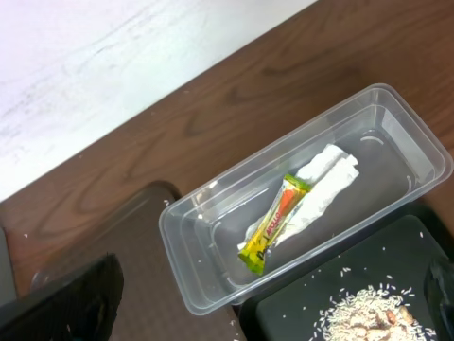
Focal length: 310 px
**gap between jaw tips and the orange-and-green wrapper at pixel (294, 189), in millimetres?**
330

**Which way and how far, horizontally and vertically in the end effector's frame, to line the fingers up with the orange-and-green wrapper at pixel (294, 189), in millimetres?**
32 to the right, 131 down

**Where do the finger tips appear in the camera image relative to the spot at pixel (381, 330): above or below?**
above

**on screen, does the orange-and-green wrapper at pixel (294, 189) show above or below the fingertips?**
above

